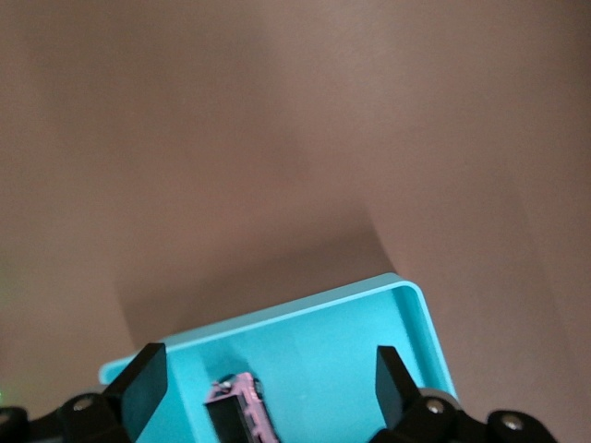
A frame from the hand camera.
Is the turquoise bin near (308,346) sitting left or right of the fingertips?
=> right
Forward distance along the tool axis, fingertips to the turquoise bin near (308,346)? Measure in m.
=> 0.220 m
